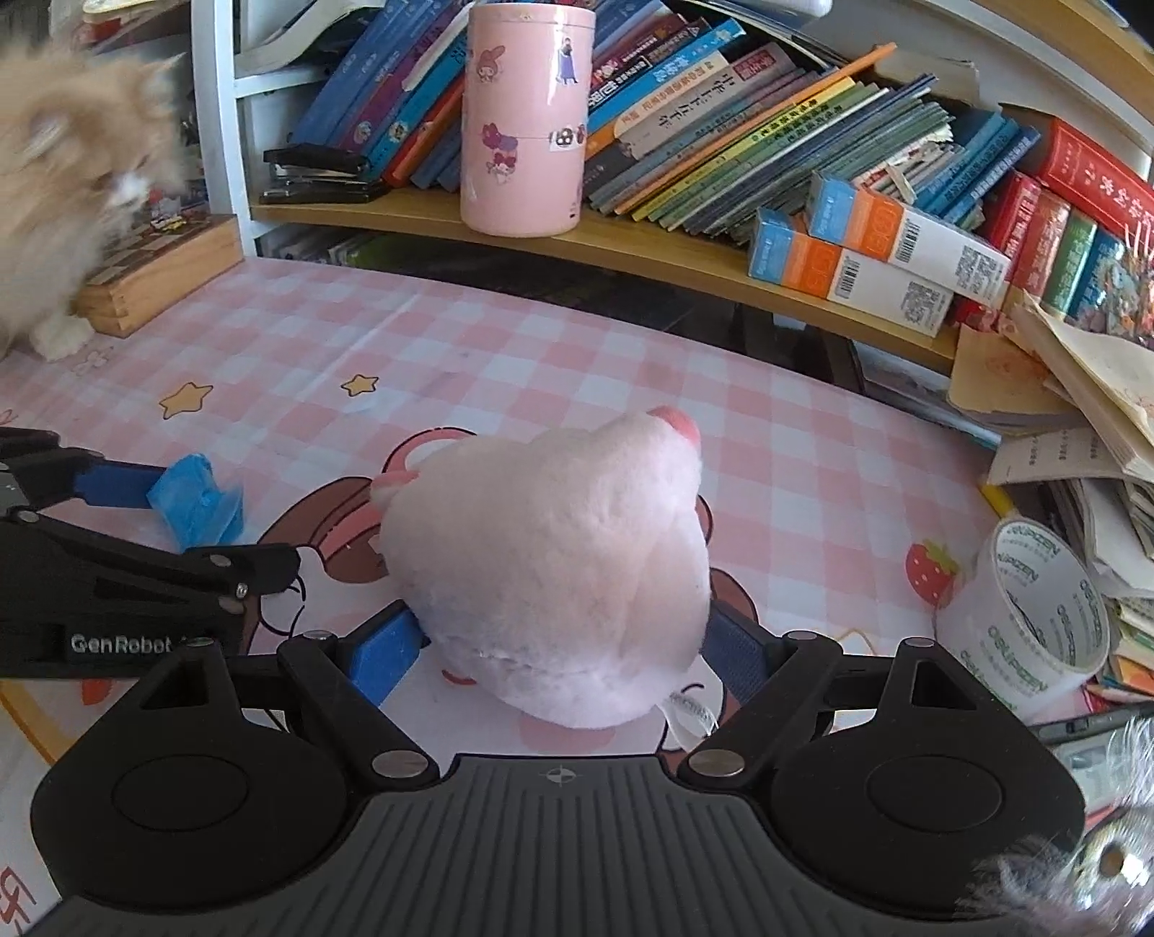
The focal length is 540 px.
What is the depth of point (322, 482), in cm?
21.8
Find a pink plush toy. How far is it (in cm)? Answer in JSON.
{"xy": [556, 569], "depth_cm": 9.9}
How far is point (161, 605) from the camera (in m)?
0.098
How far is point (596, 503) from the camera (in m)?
0.104
